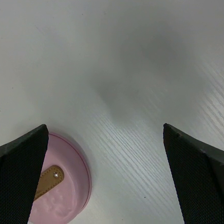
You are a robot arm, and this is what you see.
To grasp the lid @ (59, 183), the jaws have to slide left.
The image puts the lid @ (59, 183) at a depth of 20.6 centimetres.
